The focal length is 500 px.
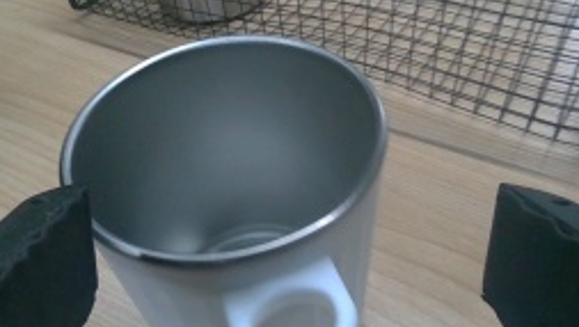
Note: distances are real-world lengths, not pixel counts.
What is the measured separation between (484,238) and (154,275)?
16.2cm

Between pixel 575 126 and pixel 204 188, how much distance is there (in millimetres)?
191

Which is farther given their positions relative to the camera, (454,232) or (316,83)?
(454,232)

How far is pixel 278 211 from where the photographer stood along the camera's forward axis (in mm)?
214

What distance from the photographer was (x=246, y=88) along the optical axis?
172 millimetres

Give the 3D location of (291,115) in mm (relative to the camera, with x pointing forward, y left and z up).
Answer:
(175, 0, 17)

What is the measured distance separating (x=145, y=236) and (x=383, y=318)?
99mm

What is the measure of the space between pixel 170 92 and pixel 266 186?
0.059m

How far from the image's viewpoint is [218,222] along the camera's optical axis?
0.212 m

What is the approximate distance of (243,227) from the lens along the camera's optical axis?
0.720ft

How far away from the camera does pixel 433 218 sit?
232mm

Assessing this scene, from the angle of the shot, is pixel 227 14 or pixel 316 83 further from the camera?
pixel 227 14

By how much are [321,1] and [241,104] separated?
0.221 meters

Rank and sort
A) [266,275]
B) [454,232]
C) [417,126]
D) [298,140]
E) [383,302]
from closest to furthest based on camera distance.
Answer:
[266,275] → [298,140] → [383,302] → [454,232] → [417,126]

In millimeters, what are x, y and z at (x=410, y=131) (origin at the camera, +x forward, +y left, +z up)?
(271, -63, 17)

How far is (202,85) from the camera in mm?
169

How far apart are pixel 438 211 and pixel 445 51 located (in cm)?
12.6

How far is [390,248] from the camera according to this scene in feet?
0.729

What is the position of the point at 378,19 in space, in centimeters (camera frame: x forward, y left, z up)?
(34.7, -6.0, 9.8)

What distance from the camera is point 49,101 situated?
0.317 metres

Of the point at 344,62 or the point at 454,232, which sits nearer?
the point at 344,62

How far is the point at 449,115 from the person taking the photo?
10.92 inches

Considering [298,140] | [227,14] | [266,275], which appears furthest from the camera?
[227,14]
